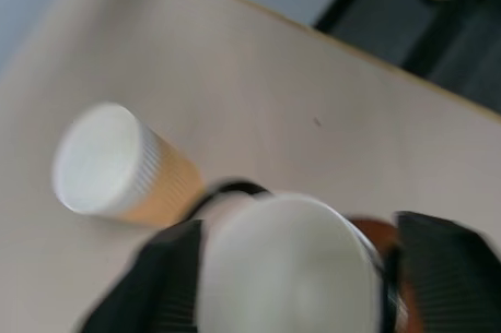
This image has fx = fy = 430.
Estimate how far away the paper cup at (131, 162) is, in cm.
26.3
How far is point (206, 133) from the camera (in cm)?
32.7
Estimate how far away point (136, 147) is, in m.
0.260
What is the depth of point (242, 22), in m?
0.342
